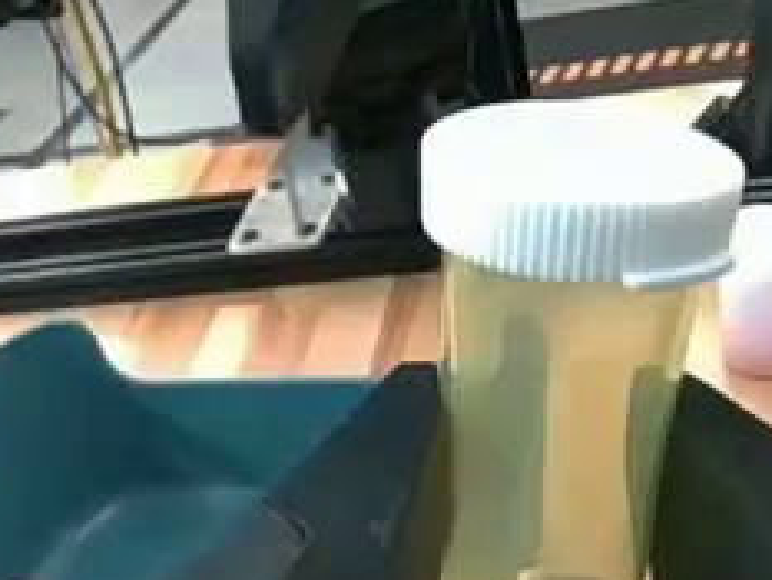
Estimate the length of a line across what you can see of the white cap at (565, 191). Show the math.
Physical size ≈ 2.5 cm
Opposite edges: (423, 182), (737, 203)
Size in pixels = √((737 − 423)² + (203 − 182)²) = 315 px
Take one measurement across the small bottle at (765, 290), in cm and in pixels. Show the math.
Physical size ≈ 6.4 cm
Opposite edges: (765, 207), (765, 376)
Size in pixels = 376 − 207 = 169 px
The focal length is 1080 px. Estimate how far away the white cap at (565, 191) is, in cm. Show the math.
Distance = focal length × physical size / size in pixels = 1080 × 2.5 / 315 = 8.6 cm
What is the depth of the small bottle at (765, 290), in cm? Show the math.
Distance = focal length × physical size / size in pixels = 1080 × 6.4 / 169 = 40.9 cm
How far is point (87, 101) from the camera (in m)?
1.082
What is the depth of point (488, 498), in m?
0.092
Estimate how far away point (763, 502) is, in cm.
7.5
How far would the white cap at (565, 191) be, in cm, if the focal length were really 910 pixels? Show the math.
Distance = focal length × physical size / size in pixels = 910 × 2.5 / 315 = 7.2 cm
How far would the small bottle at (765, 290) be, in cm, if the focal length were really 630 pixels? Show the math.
Distance = focal length × physical size / size in pixels = 630 × 6.4 / 169 = 23.9 cm
